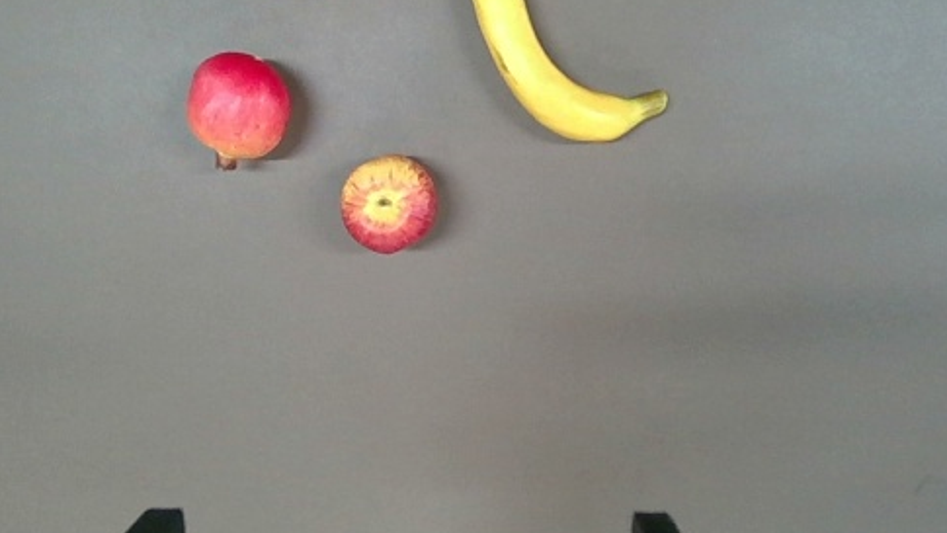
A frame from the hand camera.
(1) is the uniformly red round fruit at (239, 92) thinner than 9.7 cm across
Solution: yes
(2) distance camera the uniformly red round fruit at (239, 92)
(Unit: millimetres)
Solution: approximately 542 mm
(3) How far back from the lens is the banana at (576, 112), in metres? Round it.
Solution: approximately 0.56 m
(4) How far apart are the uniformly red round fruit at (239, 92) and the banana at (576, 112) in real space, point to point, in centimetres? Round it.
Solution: approximately 25 cm
